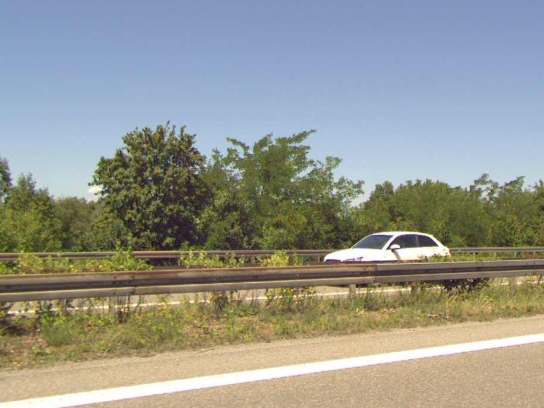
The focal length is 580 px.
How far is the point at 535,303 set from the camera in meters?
10.0

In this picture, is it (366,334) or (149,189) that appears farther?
(149,189)

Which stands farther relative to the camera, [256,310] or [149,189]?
[149,189]

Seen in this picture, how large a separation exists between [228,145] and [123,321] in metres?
30.4

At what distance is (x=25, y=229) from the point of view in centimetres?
2702

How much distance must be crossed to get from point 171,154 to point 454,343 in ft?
86.5

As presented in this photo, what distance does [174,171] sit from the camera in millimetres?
31396

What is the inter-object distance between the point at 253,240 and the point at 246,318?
987 inches

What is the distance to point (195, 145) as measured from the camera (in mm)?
32710

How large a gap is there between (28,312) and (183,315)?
6.27 ft

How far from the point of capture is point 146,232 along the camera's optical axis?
29230 millimetres

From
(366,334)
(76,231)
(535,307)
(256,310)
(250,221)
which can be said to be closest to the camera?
(366,334)

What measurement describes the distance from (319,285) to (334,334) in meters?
1.44

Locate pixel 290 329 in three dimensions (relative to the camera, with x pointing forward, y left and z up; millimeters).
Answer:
(7519, -242, -1550)

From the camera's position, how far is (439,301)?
9.55m

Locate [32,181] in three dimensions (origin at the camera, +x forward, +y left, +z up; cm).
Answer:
(3377, 1378, 123)

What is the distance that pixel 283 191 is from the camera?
35.6 metres

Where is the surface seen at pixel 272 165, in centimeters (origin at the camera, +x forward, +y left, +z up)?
(3511, -2, 218)

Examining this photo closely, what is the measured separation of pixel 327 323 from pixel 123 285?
2.74m

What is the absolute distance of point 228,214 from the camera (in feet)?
99.2

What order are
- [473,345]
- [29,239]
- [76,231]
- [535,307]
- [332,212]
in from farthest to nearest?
[332,212] > [76,231] > [29,239] > [535,307] > [473,345]

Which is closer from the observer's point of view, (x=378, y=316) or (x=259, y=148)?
(x=378, y=316)

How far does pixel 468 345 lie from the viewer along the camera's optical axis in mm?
6729
